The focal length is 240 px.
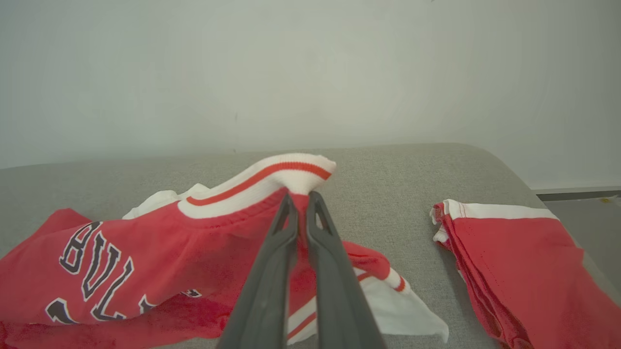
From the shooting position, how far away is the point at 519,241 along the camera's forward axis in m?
0.229

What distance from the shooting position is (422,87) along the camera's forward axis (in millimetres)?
489

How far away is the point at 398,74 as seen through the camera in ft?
1.546

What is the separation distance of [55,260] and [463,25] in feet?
2.140

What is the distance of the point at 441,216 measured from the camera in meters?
0.261

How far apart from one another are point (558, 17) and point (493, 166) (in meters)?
0.310

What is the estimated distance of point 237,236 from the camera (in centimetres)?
13.9

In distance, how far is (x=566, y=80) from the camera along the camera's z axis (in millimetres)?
471

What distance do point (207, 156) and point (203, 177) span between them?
0.066 meters

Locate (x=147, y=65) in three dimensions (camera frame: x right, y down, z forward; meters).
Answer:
(-0.320, -0.249, 0.452)

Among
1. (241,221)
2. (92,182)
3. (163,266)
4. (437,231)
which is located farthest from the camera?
(92,182)

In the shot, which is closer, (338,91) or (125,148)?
(338,91)

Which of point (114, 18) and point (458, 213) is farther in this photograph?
point (114, 18)

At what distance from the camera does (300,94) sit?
49.7 cm

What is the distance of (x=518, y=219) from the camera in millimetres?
248

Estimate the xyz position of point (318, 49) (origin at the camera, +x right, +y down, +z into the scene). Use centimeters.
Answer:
(1.2, -26.8, 44.0)

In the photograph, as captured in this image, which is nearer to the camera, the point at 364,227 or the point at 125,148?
the point at 364,227

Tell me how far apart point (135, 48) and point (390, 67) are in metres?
0.488

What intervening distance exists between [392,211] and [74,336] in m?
0.356

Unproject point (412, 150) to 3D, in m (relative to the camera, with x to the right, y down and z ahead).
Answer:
(0.180, -0.076, 0.420)

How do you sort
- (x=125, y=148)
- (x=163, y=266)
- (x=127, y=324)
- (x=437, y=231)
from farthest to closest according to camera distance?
(x=125, y=148) → (x=437, y=231) → (x=127, y=324) → (x=163, y=266)

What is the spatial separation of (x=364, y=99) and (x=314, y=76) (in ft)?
0.380

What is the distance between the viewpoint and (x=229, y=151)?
591 mm
